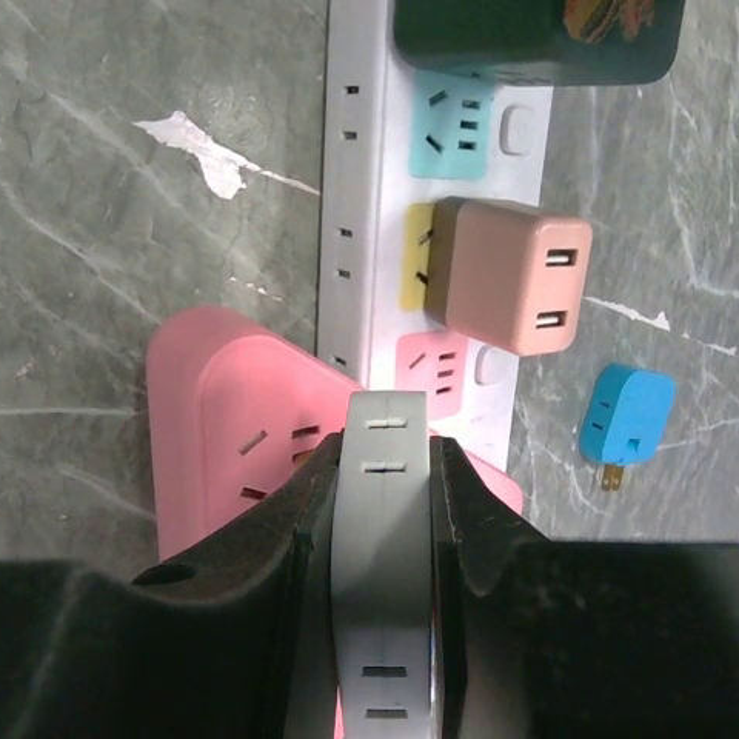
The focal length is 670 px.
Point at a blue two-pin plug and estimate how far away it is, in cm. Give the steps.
Position in the image: (627, 411)
Edges: (612, 464), (640, 370)
Apparent size = sqrt((640 - 612)**2 + (464 - 370)**2) = 98 px
Real size ~ 5.5 cm
Depth = focal length * real size / apparent size = 670 * 5.5 / 98 = 37.6 cm
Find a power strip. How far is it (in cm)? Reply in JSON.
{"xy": [373, 191], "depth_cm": 19.5}
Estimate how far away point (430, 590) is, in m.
0.107
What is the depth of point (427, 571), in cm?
10.7
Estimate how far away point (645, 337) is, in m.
0.393
